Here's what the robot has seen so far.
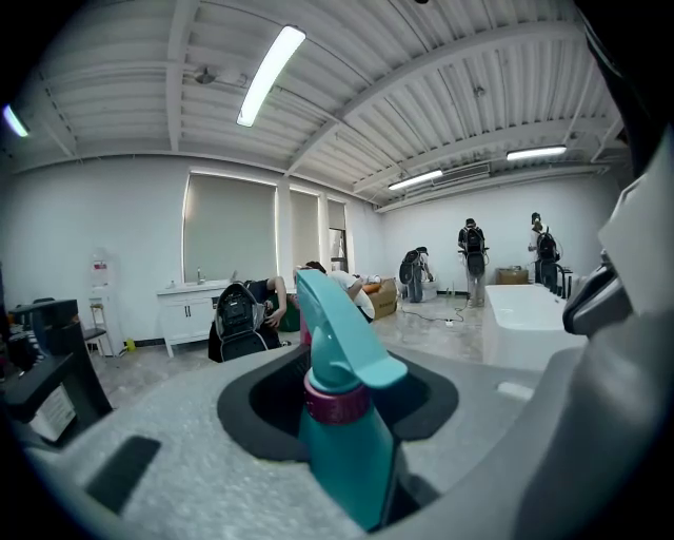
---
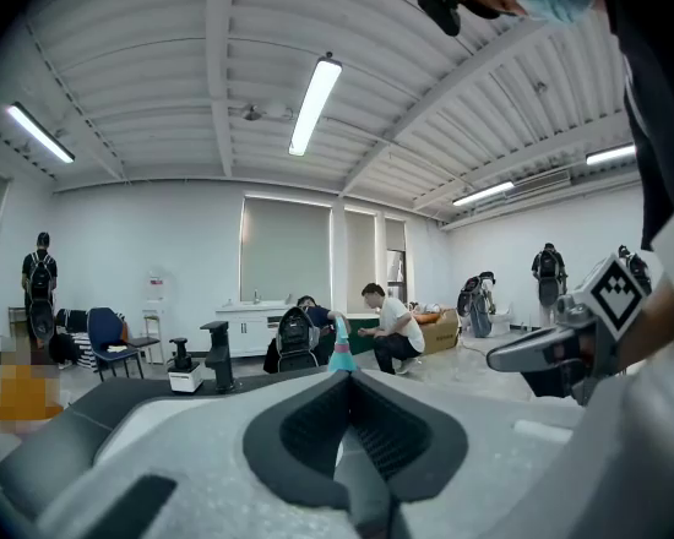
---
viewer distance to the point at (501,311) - 10 feet
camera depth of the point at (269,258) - 10 feet
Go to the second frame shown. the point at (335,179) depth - 11 feet
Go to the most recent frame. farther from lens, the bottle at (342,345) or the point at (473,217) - the point at (473,217)
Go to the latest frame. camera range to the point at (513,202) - 9 feet
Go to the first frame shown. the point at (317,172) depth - 10 feet
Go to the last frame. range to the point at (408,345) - 6 feet
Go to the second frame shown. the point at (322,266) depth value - 11 feet
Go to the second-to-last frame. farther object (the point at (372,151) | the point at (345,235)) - the point at (345,235)
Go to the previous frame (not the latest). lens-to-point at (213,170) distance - 7 feet
